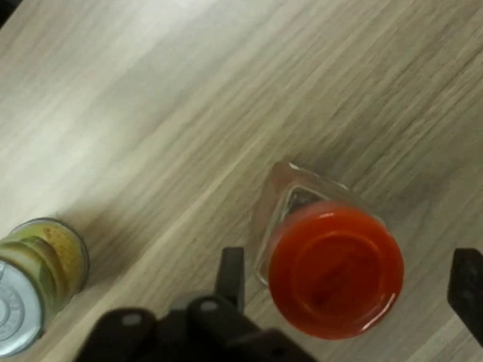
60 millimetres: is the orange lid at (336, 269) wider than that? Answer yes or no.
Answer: no
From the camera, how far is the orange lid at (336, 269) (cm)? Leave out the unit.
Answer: 14.5
